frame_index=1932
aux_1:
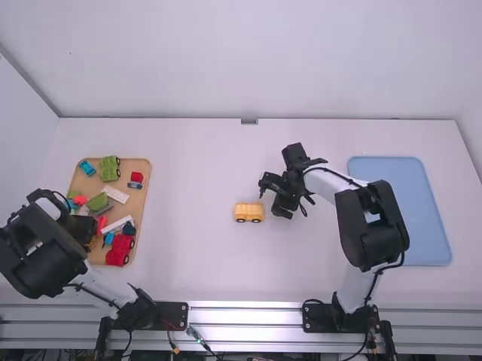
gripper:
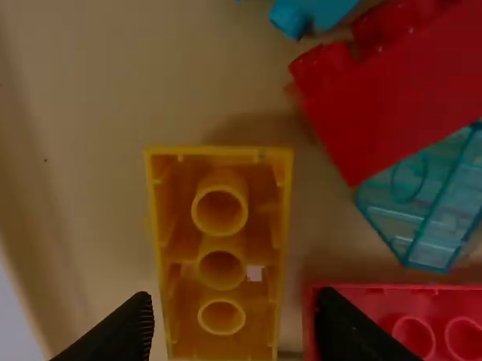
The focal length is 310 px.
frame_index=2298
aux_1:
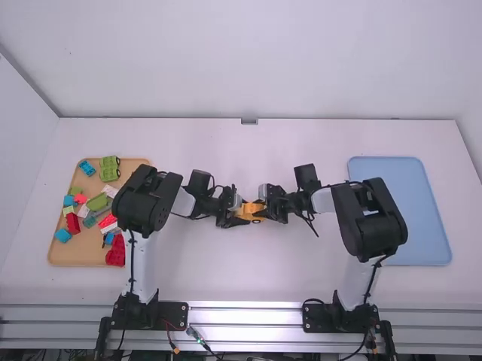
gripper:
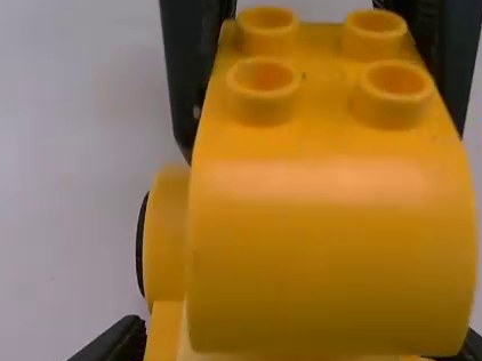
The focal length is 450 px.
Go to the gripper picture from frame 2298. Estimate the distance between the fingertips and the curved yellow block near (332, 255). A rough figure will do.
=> 5 cm
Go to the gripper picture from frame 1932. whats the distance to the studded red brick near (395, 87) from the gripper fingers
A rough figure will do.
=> 7 cm
